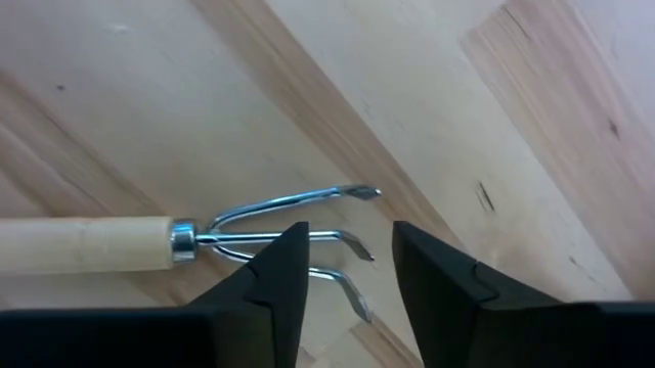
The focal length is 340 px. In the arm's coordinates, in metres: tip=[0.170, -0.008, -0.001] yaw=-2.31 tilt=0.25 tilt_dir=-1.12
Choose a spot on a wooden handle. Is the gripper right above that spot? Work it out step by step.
Wooden handle: at (74, 244)
Where the gripper would land: (350, 227)
Gap right in the picture ≈ -0.089 m
Gap up in the picture ≈ 0.000 m
Picture right, in the arm's axes = (cos(yaw), sin(yaw)) = (cos(-2.31), sin(-2.31)) = (-0.674, -0.739)
Picture up, in the arm's axes = (-sin(yaw), cos(yaw)) = (0.739, -0.674)
Move = gap right × picture right + gap up × picture up = -0.089 × (-0.674, -0.739) + 0.000 × (0.739, -0.674) = (0.060, 0.066) m
New position = tip + move = (0.170, -0.008) + (0.060, 0.066) = (0.230, 0.058) m
Length of the move = √(0.060² + 0.066²) = 0.089 m
Lined up (within 0.02 m)? 0.089 ≥ 0.02, so no
